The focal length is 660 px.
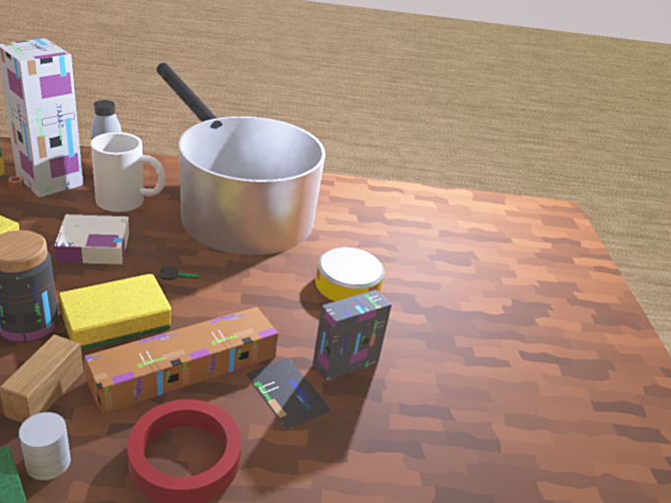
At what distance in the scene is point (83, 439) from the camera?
0.611 metres

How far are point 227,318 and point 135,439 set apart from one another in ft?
0.578

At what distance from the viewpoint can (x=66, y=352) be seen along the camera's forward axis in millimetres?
643

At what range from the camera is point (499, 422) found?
27.73 inches

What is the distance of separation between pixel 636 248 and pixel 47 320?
2285 mm

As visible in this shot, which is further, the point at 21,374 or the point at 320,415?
the point at 320,415

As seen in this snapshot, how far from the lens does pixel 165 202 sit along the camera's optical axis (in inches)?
38.46

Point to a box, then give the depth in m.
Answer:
[179, 358], 0.665 m

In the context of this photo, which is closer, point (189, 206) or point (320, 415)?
point (320, 415)

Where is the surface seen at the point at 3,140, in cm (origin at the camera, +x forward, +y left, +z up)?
(107.0, 54.9, 18.4)

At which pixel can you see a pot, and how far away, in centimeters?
(246, 156), 102.0 centimeters

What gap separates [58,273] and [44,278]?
13.8 centimetres

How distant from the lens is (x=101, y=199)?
0.932 m

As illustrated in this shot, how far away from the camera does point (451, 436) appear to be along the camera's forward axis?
0.679 m

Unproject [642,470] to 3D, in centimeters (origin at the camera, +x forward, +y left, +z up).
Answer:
(67.8, -30.5, -21.8)

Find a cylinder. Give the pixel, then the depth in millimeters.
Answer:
[45, 445], 547 millimeters

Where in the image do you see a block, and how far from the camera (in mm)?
(41, 379), 610 mm

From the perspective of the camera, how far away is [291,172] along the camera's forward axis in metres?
1.016

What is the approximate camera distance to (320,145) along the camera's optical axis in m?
0.938

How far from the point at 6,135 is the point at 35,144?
194.1cm
